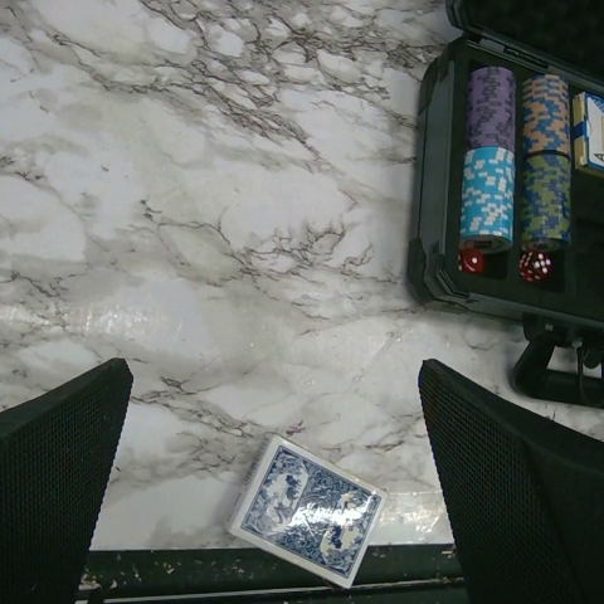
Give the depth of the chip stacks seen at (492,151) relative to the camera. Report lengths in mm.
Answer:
It's roughly 348 mm from the lens.
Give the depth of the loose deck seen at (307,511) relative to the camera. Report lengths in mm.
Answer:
It's roughly 313 mm from the lens.
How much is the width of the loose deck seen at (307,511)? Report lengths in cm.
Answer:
About 6.3 cm.
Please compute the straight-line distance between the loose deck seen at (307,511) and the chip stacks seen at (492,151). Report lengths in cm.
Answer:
27.7 cm or so.
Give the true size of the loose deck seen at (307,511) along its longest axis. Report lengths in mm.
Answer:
I'd guess 89 mm.
